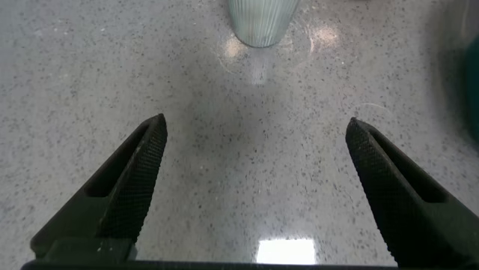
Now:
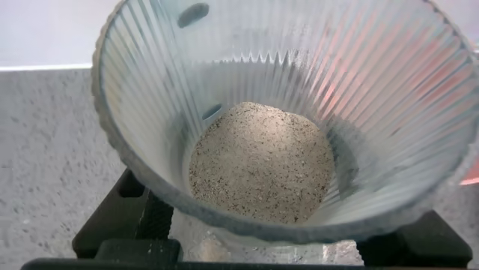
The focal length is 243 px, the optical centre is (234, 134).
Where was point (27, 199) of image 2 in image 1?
[98, 15]
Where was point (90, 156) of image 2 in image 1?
out of view
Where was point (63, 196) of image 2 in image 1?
[123, 12]
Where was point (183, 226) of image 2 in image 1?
[214, 31]
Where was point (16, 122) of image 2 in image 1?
out of view
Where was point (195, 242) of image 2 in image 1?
[223, 41]
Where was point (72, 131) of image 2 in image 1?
out of view
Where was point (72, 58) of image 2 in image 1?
out of view
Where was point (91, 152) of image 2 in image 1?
out of view
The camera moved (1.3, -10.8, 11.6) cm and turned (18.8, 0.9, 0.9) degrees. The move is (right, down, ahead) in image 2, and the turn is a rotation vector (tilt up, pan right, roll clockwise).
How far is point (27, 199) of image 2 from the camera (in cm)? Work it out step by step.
Same point in image 1: (98, 15)
Lens distortion: small
Without the rotation = (98, 15) rotated by (-18.8, -0.9, -0.9) degrees = (105, 104)
Shift in y = 104 - 199 = -95 px
Pixels from centre = 104 - 134 = -30 px
Depth = (focal length * move down - pixels from centre * move ahead) / shift = (243 * (-10.8) - (-30) * 11.6) / (-95) = (-2624.4 - (-348)) / (-95) = -2276.4 / (-95) = 24.0 cm
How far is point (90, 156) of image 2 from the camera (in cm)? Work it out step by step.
Same point in image 1: out of view, so can't triangulate
Depth by eye ≈ 25.4 cm
